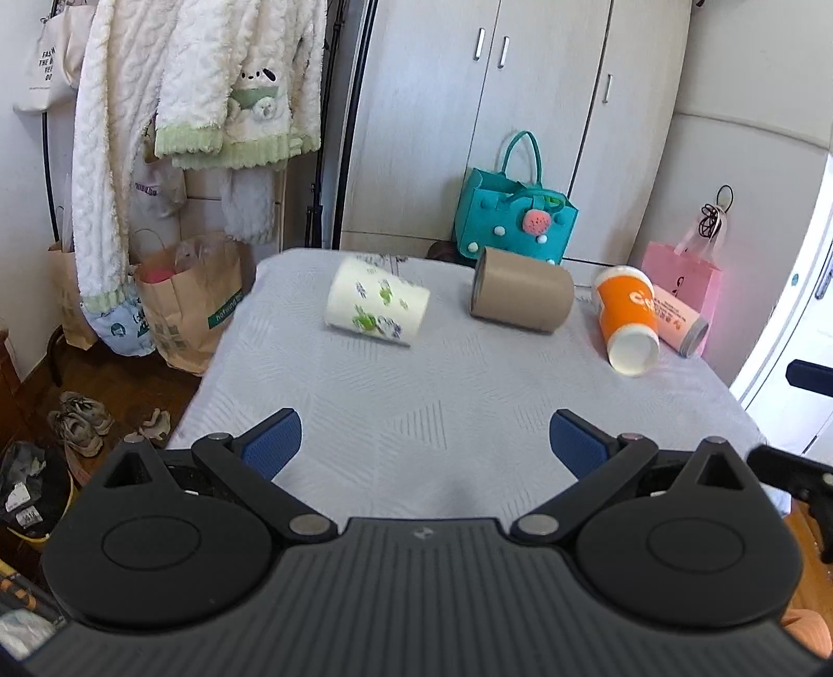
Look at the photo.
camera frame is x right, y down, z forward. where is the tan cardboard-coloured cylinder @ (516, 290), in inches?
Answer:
(3.7, -1.4, 15.0)
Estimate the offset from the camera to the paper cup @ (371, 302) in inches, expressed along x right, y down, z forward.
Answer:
(-1.6, -0.7, 12.5)
